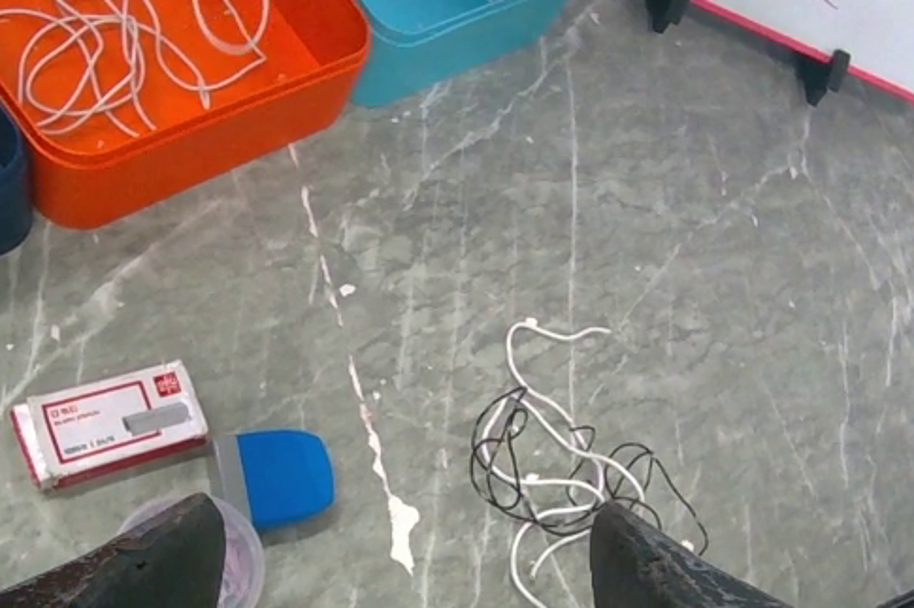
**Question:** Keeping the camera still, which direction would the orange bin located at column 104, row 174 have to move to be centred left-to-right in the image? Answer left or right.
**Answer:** right

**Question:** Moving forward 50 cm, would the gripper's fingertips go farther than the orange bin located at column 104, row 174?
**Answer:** Yes.

